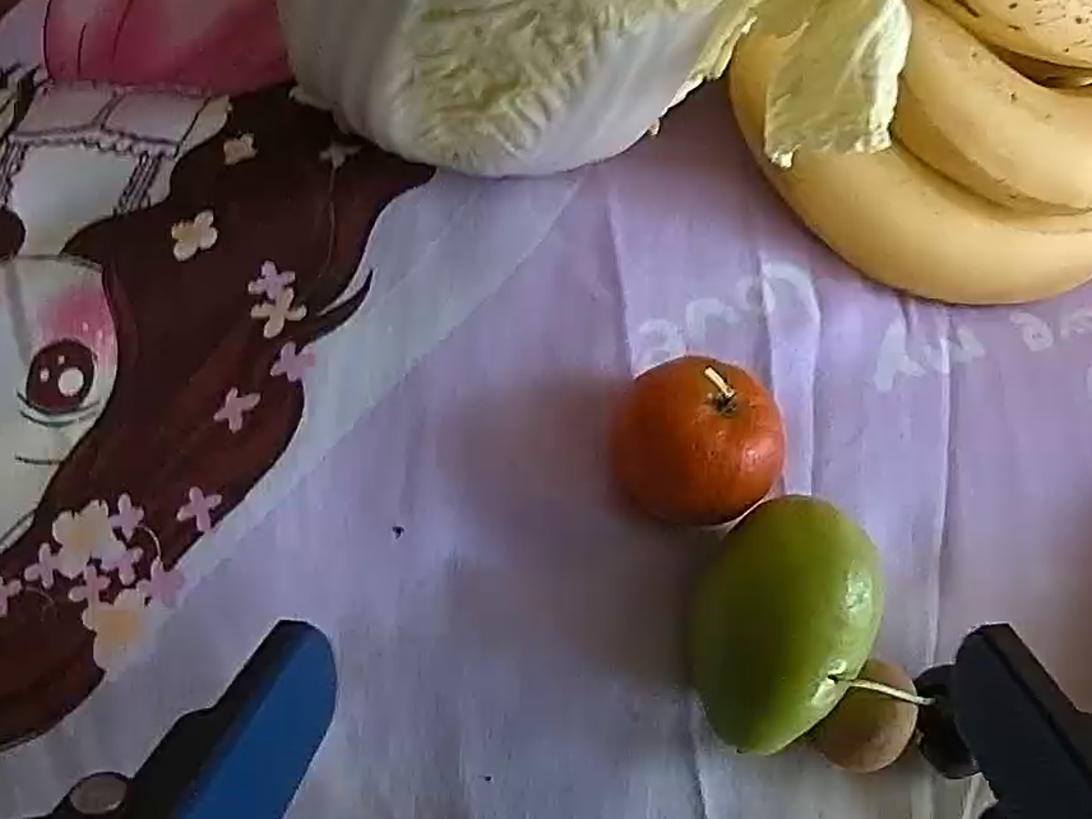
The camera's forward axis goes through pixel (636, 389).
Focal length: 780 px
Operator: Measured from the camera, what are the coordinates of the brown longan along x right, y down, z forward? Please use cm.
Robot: (4.9, 6.4, 15.3)
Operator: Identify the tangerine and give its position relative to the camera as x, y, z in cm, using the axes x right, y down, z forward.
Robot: (1.3, 0.5, 15.8)
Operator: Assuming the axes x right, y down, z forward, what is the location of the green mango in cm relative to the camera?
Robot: (2.8, 4.0, 14.4)
